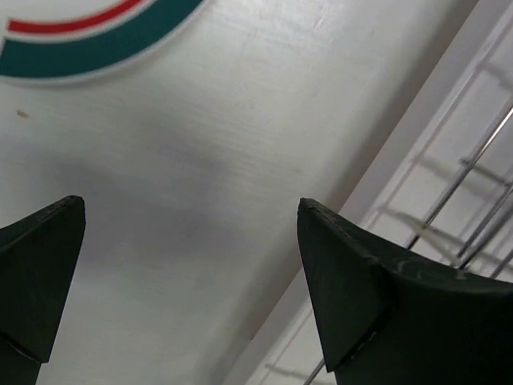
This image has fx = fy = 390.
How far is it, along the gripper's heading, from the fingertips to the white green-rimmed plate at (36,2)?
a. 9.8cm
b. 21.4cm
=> a. 9.8cm
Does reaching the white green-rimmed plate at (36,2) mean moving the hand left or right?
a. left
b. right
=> a. left
